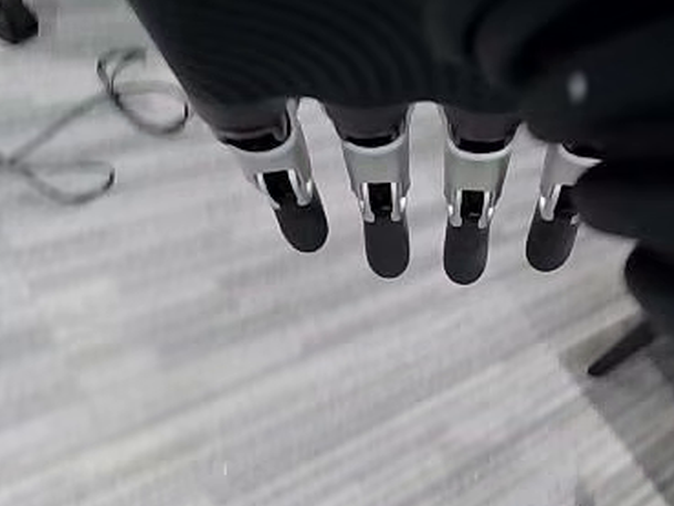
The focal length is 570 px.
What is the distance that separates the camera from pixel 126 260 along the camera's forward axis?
71.0 cm

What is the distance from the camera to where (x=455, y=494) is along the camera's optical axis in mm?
592

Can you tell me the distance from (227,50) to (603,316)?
816 mm

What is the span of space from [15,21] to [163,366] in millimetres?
534

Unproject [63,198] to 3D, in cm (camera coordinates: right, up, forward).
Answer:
(-30.8, 5.6, 74.6)

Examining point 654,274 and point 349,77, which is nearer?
point 654,274

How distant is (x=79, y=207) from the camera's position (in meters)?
0.743

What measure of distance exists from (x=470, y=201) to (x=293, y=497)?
0.498 metres

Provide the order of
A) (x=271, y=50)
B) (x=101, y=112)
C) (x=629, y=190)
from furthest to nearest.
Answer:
(x=101, y=112)
(x=271, y=50)
(x=629, y=190)

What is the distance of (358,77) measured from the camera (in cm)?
8.4

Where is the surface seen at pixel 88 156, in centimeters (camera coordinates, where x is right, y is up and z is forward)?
(-29.4, 11.0, 79.0)

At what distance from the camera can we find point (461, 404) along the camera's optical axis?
25.86 inches

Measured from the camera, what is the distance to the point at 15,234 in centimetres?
70.3

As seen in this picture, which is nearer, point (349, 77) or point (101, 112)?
point (349, 77)

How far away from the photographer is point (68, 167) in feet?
2.540

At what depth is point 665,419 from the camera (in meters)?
0.702

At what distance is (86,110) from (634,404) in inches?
32.23

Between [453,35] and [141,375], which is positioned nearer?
[453,35]

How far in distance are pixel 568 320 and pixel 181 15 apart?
777mm

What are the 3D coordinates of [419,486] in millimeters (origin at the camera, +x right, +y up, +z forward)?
(88, -258, 590)

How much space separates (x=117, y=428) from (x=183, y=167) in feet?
1.172

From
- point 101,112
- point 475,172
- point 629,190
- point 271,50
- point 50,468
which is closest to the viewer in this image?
point 629,190

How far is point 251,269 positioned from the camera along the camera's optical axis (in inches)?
28.63
